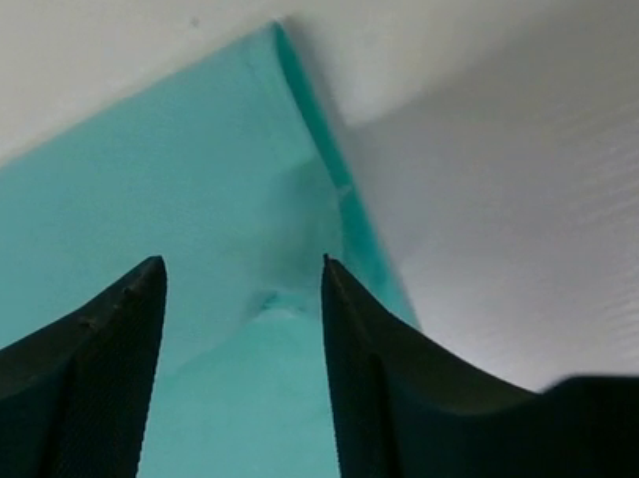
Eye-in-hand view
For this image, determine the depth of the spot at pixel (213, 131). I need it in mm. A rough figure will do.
~204 mm.
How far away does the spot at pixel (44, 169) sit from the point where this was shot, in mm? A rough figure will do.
~223 mm.
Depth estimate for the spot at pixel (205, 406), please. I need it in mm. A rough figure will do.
~233 mm.
